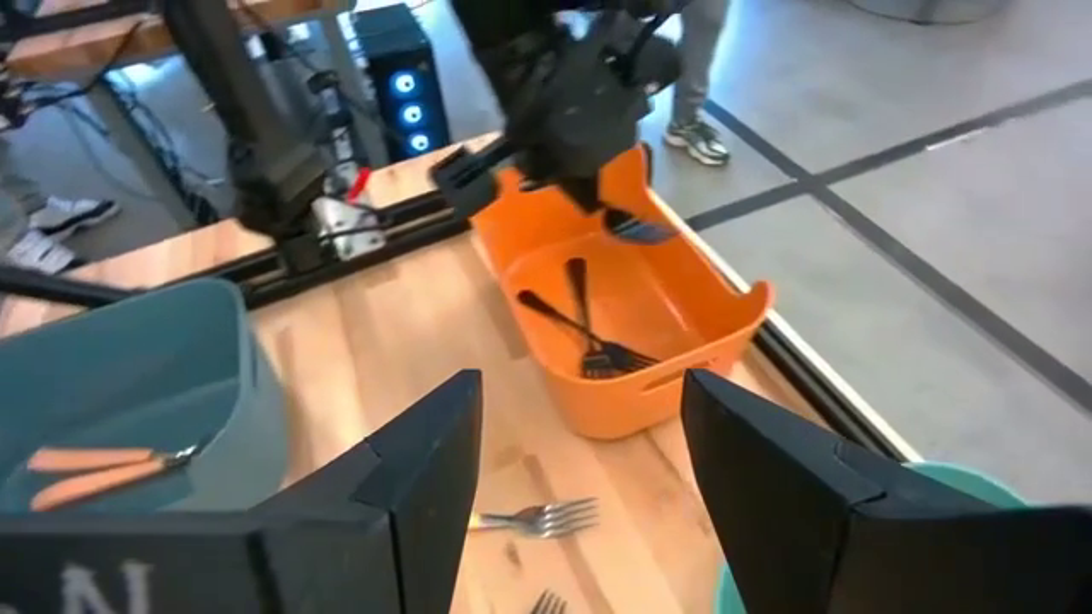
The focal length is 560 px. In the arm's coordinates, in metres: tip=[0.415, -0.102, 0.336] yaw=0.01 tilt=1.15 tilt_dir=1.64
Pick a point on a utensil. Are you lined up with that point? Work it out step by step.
Utensil: at (548, 521)
Going straight down, the gripper lands: below the image
Offset right in the image ≈ -0.047 m
Offset up in the image ≈ 0.119 m
Image right, in the arm's axes = (cos(yaw), sin(yaw)) = (cos(0.01), sin(0.01)) = (1.000, 0.010)
Image up, in the arm's axes = (-sin(yaw), cos(yaw)) = (-0.010, 1.000)
Move = offset right × image right + offset up × image up = -0.047 × (1.000, 0.010) + 0.119 × (-0.010, 1.000) = (-0.048, 0.119) m
Goal = tip + move = (0.415, -0.102) + (-0.048, 0.119) = (0.367, 0.017) m
Distance to move = √((-0.048)² + 0.119²) = 0.128 m
Lined up (within 0.02 m)? 0.128 ≥ 0.02, so no
